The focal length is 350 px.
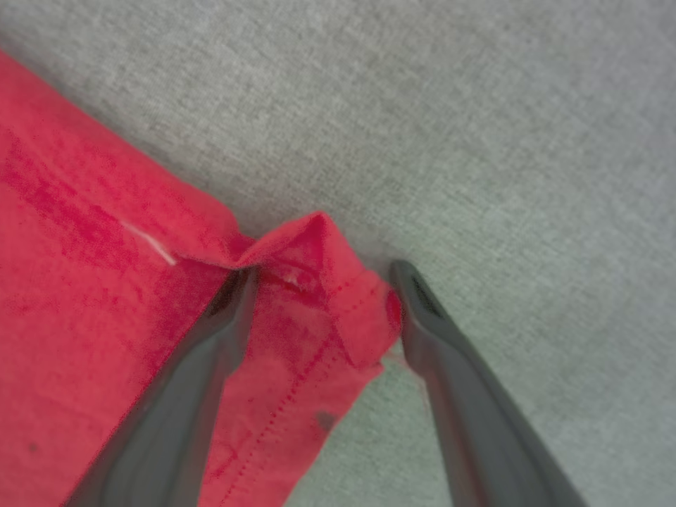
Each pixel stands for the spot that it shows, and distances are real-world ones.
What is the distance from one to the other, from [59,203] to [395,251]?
0.093 m

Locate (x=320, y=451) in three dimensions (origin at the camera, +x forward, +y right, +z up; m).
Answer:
(0.111, -0.006, -0.064)

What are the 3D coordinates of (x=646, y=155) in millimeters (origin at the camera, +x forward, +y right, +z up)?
(102, 90, 29)

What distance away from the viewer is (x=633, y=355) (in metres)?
0.121

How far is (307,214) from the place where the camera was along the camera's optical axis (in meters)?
0.091

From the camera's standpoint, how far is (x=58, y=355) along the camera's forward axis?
0.098 meters

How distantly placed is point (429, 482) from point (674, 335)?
0.330 ft

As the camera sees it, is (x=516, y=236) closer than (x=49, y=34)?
No

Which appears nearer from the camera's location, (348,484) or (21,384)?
(21,384)

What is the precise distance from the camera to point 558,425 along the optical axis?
0.412 ft

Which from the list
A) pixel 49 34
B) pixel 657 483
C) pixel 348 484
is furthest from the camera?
pixel 657 483

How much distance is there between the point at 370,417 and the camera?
0.114 meters

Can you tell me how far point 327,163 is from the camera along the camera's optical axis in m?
0.089

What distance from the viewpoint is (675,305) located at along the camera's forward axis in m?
0.118

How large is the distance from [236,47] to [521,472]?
103 mm

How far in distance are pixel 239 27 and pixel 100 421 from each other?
0.120m

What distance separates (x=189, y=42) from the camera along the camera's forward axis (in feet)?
0.254

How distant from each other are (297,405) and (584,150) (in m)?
0.112

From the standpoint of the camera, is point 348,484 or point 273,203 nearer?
point 273,203

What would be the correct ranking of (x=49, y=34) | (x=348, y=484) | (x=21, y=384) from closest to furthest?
(x=49, y=34)
(x=21, y=384)
(x=348, y=484)

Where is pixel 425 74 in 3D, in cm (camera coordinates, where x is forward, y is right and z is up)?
(8.7, 2.2, 4.5)

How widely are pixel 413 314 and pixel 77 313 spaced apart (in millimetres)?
95

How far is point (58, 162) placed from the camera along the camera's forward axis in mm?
83
